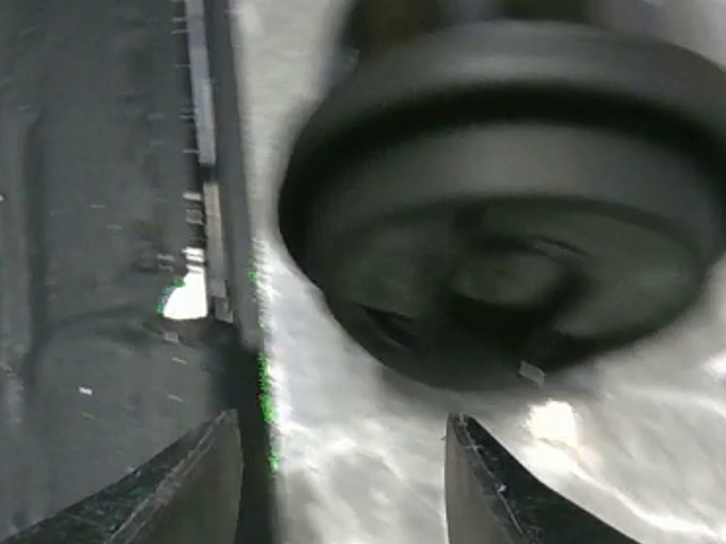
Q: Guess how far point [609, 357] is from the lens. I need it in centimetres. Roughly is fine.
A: It's 18 cm away.
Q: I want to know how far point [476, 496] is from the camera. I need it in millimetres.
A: About 102 mm from the camera.
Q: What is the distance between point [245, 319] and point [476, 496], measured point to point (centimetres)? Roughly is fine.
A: They're about 10 cm apart.
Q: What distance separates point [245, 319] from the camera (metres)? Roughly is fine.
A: 0.19 m or so.
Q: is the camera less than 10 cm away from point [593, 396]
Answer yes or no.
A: no
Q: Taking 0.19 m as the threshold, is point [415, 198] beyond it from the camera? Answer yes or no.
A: no
